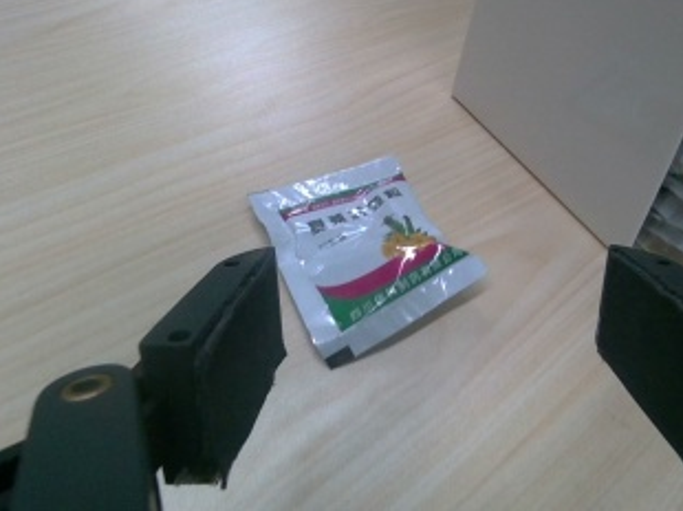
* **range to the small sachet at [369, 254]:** 18.8 cm
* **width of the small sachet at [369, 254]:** 6.5 cm
